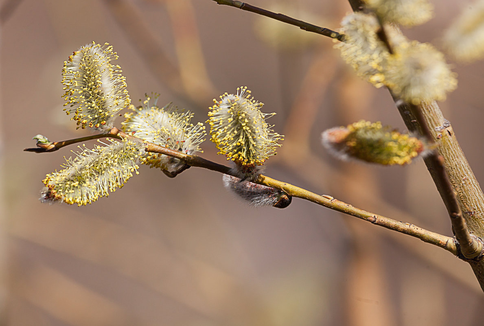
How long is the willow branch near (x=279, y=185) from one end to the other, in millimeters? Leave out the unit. 139
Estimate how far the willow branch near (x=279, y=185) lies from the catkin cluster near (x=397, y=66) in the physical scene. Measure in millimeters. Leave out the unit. 57
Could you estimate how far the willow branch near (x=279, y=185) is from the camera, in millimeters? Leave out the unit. 160
